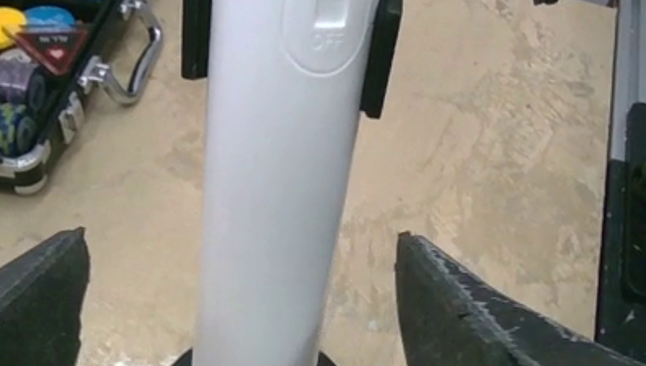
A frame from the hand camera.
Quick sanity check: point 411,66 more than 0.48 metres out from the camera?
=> yes
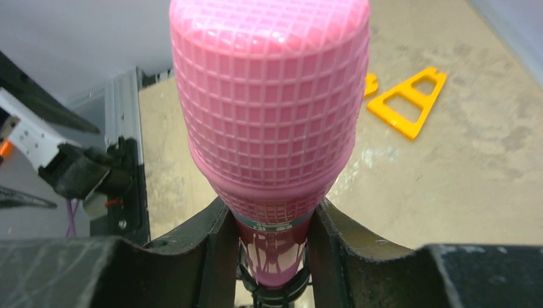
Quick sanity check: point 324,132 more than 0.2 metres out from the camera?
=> no
